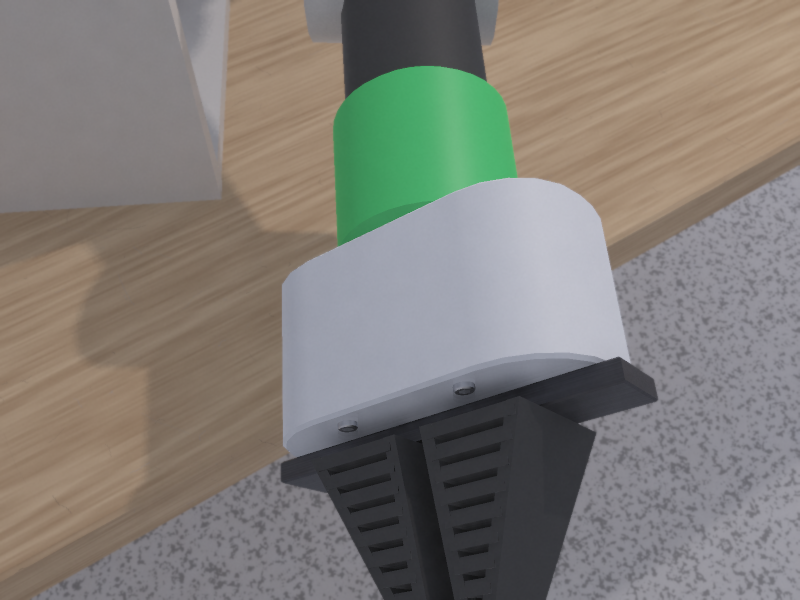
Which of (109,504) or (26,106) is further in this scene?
(26,106)

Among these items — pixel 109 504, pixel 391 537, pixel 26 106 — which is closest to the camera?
pixel 391 537

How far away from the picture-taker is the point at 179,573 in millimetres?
1092

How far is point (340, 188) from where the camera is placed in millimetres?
230

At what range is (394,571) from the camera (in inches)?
7.52

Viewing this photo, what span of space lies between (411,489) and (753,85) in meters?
0.351

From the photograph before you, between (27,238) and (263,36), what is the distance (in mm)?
173

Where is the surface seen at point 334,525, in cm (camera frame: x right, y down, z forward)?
(-8.8, 30.2, 112.7)

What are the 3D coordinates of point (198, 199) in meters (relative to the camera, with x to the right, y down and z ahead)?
(-0.096, -0.048, 0.402)

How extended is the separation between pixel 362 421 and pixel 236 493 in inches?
39.38

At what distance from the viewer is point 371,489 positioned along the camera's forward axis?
0.197 m

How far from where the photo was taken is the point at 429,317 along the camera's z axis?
19.1 cm

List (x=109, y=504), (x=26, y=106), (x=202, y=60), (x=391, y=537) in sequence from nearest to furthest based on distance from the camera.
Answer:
(x=391, y=537), (x=109, y=504), (x=26, y=106), (x=202, y=60)

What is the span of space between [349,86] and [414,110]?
3.6cm

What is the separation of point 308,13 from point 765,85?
0.285 m

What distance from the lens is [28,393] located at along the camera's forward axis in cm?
34.4

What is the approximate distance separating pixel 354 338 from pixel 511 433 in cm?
4.7

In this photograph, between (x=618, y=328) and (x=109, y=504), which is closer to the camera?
(x=618, y=328)

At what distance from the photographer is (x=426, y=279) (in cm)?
19.6

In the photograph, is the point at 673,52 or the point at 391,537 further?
the point at 673,52

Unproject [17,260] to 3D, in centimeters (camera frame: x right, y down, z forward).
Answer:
(-17.4, -1.8, 38.3)

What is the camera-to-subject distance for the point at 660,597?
3.525 feet

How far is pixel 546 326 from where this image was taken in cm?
17.9
